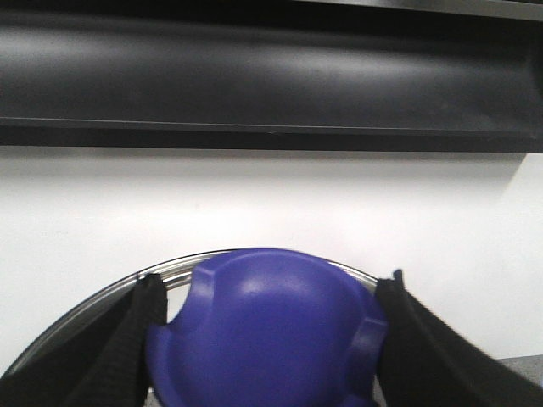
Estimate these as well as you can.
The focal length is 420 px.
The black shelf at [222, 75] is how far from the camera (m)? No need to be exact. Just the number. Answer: 0.35
